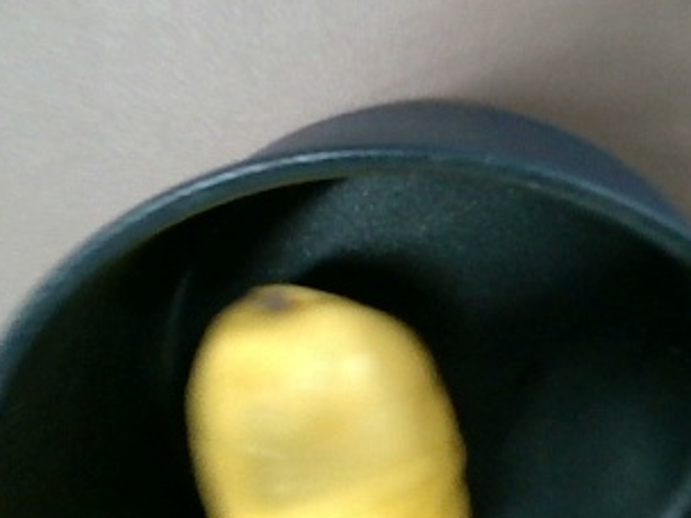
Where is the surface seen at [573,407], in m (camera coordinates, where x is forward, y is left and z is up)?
(0.226, -0.060, -0.039)

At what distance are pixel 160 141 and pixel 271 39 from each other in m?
0.040

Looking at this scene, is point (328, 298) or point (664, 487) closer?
point (328, 298)

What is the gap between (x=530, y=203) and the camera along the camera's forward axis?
0.213 meters

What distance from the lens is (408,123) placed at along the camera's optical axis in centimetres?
17.4

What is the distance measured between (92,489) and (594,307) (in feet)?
0.418

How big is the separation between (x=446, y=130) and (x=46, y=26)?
0.117 m

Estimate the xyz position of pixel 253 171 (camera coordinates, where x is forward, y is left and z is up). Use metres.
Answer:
(0.136, 0.014, 0.013)

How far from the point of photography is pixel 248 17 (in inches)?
8.47

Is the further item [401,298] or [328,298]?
[401,298]

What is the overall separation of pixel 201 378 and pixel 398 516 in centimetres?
5.3

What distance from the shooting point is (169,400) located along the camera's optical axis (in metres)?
0.238

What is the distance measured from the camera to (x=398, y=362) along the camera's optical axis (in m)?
0.191

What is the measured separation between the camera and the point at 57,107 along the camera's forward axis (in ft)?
0.760

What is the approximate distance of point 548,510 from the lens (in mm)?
236

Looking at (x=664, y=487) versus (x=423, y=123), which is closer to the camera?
(x=423, y=123)

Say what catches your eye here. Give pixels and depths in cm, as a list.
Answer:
- potato [328,457]: 18.7 cm
- saucepan [589,423]: 22.6 cm

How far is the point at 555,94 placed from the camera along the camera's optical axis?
8.16 inches
